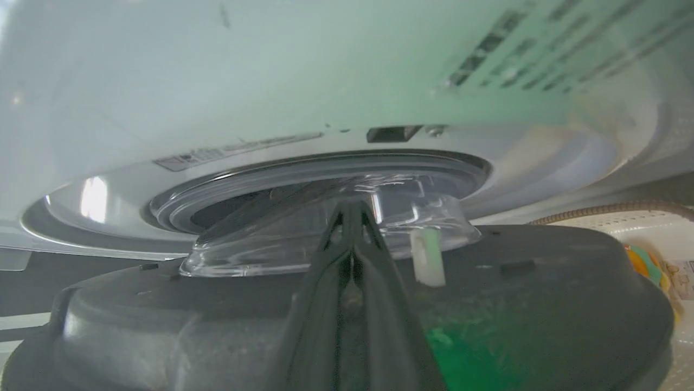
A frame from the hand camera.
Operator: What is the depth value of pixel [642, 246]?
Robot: 360 mm.
